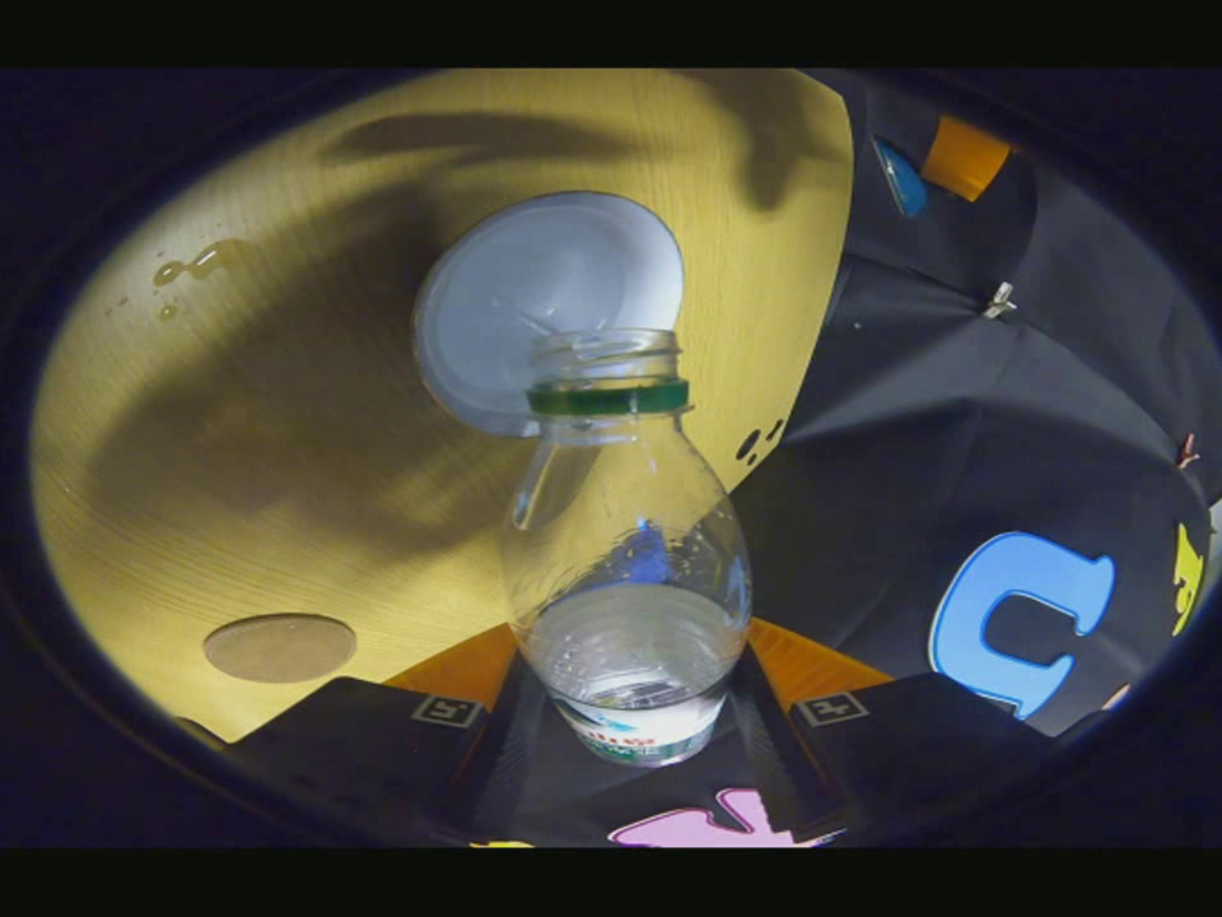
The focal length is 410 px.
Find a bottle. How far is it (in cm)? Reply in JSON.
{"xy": [624, 543], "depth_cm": 8.5}
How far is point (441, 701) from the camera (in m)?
0.071
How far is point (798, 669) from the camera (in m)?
0.092
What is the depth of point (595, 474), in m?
0.085
